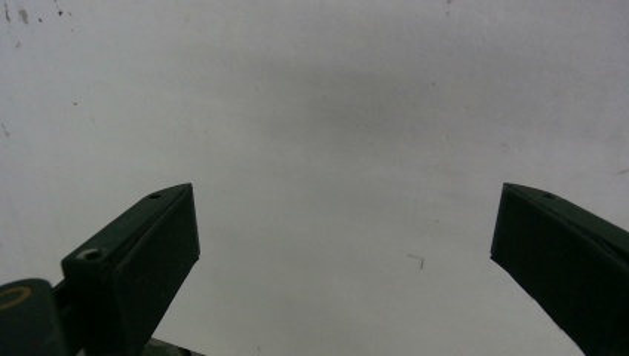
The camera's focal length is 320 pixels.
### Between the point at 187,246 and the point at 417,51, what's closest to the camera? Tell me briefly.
The point at 187,246 is in front.

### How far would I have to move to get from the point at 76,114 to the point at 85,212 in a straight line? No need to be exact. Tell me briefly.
6 centimetres

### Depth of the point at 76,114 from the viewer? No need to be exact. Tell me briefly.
Close to 17 centimetres.

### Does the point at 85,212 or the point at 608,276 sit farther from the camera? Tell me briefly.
Probably the point at 85,212.

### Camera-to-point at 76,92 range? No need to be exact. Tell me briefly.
About 16 centimetres.

